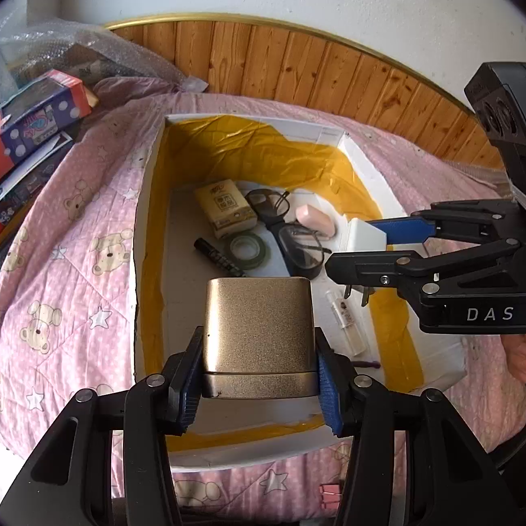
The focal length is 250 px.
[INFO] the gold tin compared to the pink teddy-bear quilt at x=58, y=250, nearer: The gold tin.
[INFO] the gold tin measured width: 44 mm.
